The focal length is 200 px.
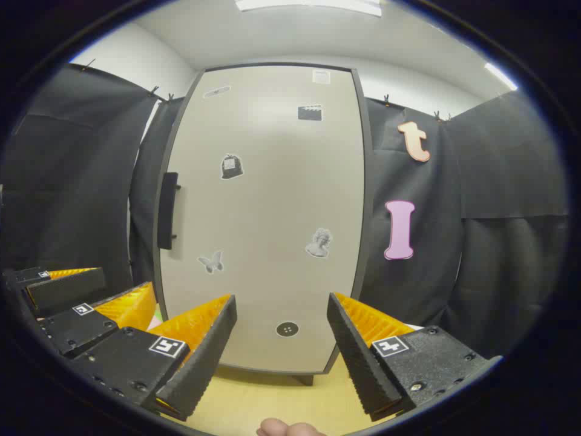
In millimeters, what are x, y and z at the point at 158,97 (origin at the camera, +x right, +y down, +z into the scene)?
(-669, -723, 637)

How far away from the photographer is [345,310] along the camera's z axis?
114 millimetres

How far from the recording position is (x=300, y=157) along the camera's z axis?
29.7 cm

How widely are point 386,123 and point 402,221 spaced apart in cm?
56.2

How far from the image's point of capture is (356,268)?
0.291m

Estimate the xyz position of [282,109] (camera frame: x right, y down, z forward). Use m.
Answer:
(-0.011, -0.221, 0.297)

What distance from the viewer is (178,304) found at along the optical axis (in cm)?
30.0

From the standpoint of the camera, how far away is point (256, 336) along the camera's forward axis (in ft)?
0.994

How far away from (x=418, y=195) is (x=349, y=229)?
0.758m

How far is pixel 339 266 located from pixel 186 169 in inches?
12.69

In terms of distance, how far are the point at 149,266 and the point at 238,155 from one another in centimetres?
85.8

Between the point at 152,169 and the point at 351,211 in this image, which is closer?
the point at 351,211

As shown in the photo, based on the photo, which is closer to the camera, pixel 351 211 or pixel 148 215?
pixel 351 211

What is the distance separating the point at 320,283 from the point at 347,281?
45 millimetres

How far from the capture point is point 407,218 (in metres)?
0.808

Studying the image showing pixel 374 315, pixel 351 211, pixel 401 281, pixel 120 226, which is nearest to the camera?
pixel 374 315

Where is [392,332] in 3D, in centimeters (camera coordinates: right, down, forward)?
(5.7, 7.0, 7.8)

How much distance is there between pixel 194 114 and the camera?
298 millimetres

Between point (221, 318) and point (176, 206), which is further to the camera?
point (176, 206)

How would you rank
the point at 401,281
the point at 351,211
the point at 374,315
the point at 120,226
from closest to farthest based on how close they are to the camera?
the point at 374,315, the point at 351,211, the point at 120,226, the point at 401,281

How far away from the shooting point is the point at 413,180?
0.804 m

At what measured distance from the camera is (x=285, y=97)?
0.297m

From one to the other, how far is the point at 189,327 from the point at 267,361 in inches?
13.82
